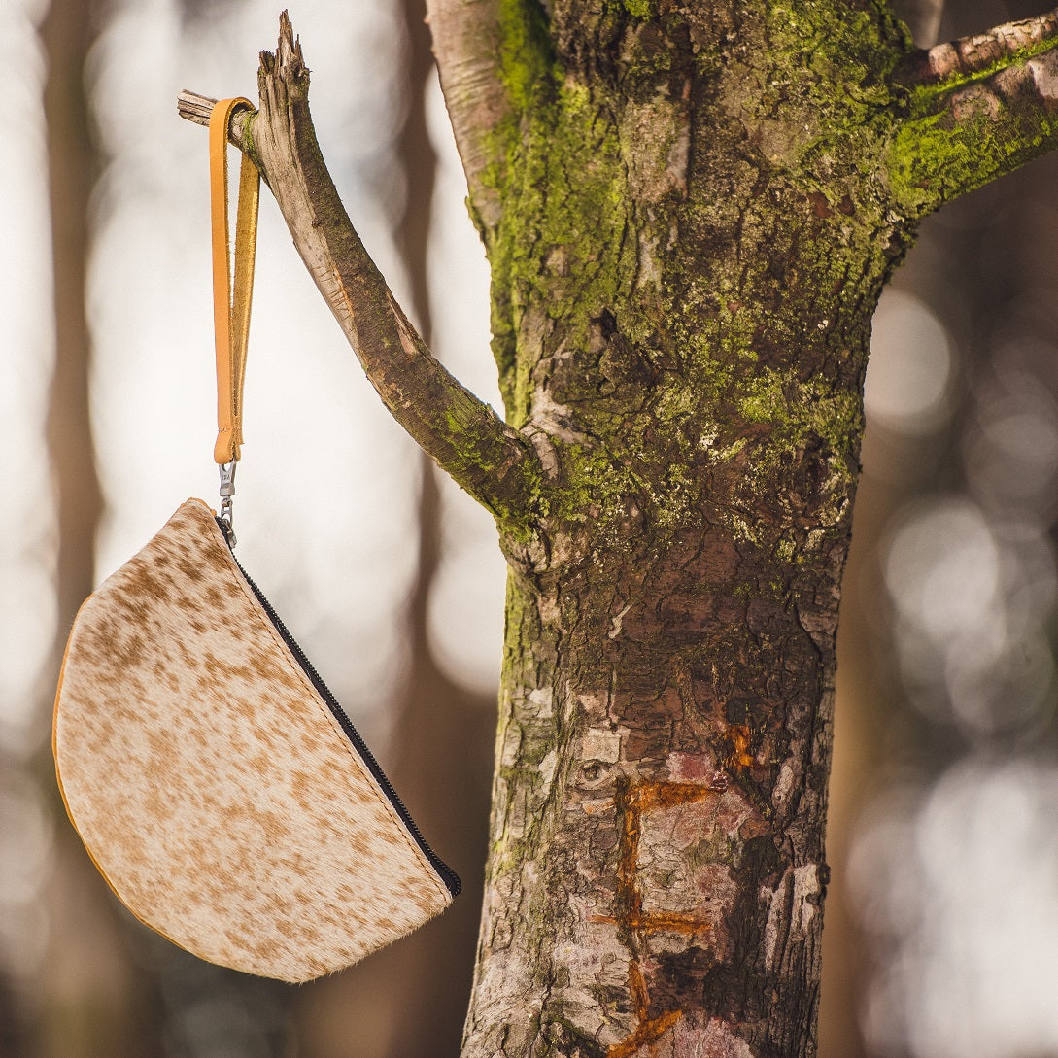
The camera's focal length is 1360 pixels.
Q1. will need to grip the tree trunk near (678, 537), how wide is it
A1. Side to side, the width of the tree trunk near (678, 537) is about 160 millimetres.

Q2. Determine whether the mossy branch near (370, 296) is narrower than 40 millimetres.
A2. yes

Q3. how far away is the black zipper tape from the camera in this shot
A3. In this image, the depth of the black zipper tape is roughly 631 millimetres.

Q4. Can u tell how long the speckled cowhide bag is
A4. The overall length of the speckled cowhide bag works out to 416 millimetres.

